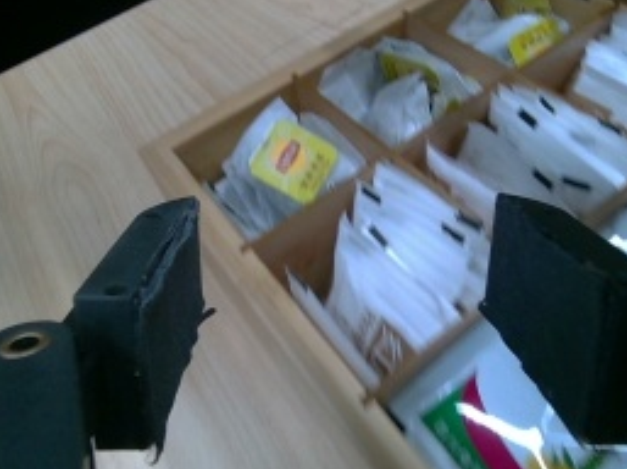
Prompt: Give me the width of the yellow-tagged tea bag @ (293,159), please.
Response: about 1.2 inches

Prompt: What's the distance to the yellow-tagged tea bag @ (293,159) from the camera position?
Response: about 8.8 inches

